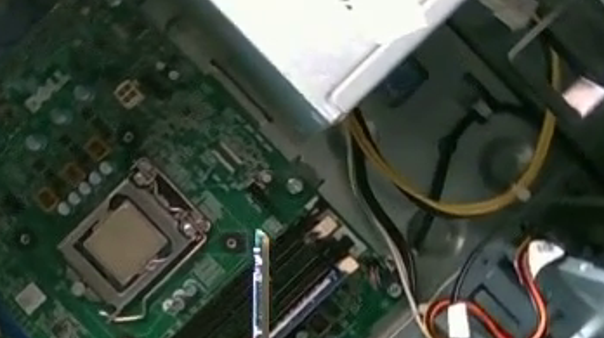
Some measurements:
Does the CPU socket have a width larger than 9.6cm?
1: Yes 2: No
2
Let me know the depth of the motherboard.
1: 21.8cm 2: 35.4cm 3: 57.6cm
2
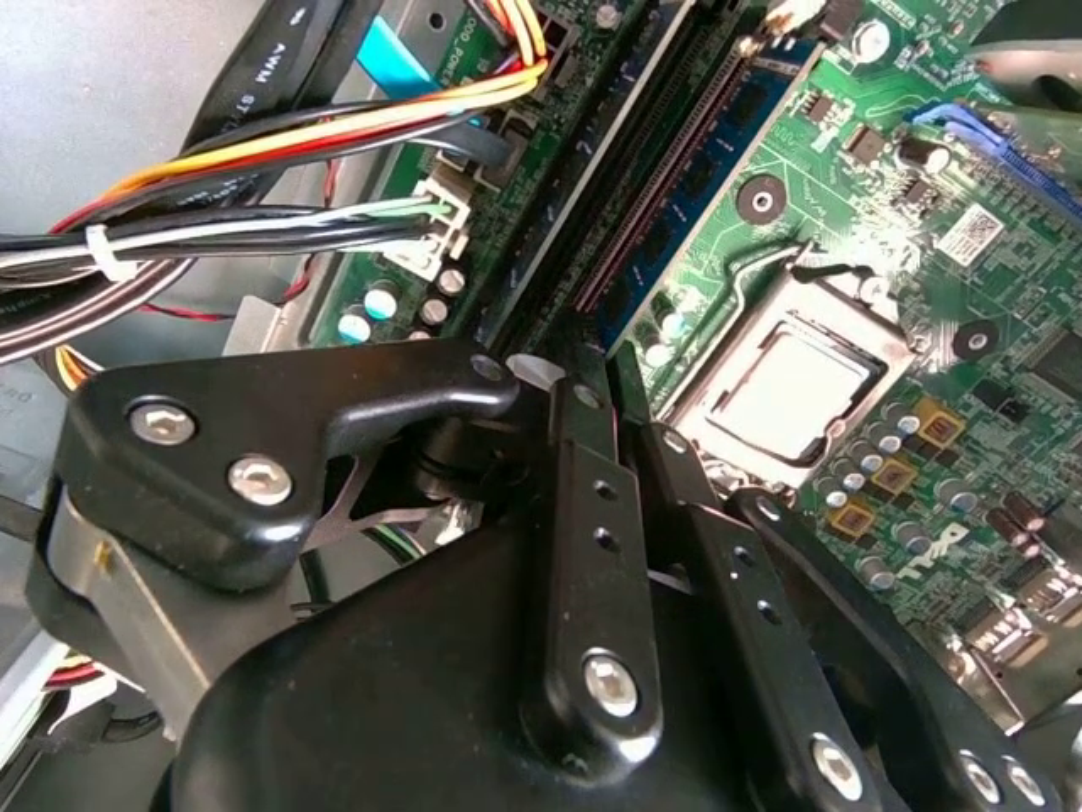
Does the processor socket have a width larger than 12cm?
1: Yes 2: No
2
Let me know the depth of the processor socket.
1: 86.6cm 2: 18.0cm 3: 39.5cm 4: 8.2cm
2
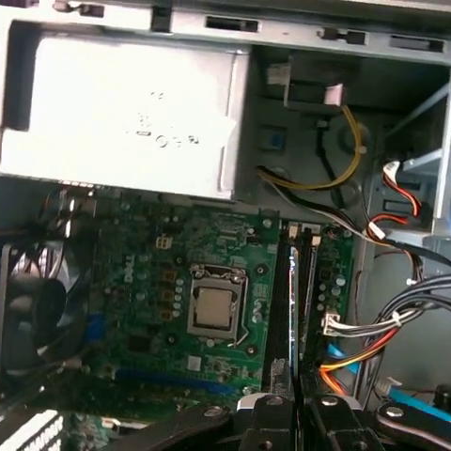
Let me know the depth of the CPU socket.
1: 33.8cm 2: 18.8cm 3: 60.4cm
1
